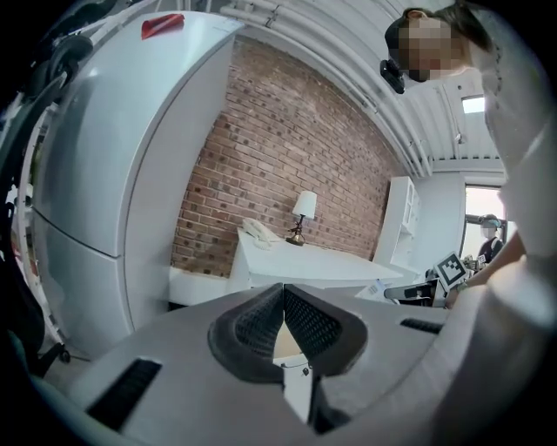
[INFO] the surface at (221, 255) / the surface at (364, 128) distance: 201 cm.
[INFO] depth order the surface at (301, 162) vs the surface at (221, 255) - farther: The surface at (301, 162).
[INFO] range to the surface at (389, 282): 74 cm.
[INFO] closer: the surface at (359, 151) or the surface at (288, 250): The surface at (288, 250).
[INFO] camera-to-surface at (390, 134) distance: 136 cm.
